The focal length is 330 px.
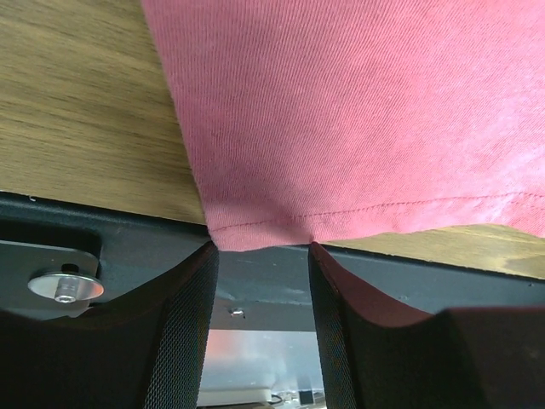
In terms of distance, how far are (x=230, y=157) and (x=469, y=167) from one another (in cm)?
8.7

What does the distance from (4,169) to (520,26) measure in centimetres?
14.4

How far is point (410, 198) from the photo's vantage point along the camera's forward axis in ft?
0.43

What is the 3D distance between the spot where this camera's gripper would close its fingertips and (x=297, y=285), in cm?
6.2

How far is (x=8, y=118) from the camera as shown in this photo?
8.5cm

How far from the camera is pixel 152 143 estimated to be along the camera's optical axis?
98 mm

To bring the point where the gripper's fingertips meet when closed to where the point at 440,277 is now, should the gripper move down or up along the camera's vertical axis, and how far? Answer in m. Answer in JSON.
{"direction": "down", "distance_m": 0.028}

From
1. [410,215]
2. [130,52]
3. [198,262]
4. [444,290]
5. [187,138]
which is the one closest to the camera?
[130,52]

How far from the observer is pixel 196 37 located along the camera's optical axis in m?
0.07

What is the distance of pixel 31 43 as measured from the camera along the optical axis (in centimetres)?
7.0

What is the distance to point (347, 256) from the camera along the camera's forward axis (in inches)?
7.13

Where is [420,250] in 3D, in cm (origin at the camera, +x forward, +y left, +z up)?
(18.2, -8.0, -2.3)

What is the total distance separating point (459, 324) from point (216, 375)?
1.451 feet

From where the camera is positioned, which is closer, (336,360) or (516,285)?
(336,360)

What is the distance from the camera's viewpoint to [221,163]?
0.10 m

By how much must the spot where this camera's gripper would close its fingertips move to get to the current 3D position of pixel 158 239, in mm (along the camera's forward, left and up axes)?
(-6, 44, 5)

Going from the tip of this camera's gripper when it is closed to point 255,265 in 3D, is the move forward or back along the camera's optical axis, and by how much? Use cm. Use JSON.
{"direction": "forward", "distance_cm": 2.5}

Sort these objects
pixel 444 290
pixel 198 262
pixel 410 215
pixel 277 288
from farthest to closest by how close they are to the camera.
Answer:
1. pixel 444 290
2. pixel 277 288
3. pixel 410 215
4. pixel 198 262

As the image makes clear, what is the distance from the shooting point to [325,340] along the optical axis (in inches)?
3.96

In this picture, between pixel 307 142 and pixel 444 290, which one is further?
pixel 444 290

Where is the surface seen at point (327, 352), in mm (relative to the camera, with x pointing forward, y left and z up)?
(97, -15, -42)

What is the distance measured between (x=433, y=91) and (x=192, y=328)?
3.97 inches

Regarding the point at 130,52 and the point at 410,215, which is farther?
the point at 410,215

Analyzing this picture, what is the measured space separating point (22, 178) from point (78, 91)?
0.04 metres

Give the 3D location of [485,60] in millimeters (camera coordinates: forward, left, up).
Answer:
(84, -54, 38)

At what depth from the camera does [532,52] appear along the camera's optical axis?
8.4 centimetres

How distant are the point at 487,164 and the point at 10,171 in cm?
15.9
